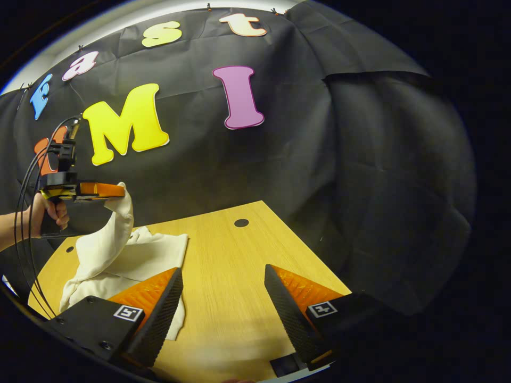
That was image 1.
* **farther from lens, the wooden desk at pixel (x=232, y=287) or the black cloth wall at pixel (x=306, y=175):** black cloth wall
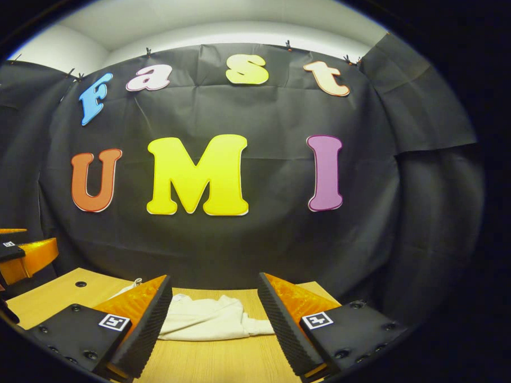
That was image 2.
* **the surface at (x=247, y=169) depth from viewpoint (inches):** 24.9
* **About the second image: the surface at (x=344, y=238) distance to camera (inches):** 26.9
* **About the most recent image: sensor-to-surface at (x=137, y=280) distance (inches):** 21.7
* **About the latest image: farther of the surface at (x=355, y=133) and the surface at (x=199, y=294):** surface at (x=355, y=133)
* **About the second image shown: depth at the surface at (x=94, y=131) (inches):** 21.7
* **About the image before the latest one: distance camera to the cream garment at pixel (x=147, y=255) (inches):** 18.5
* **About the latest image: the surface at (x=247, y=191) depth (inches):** 24.8
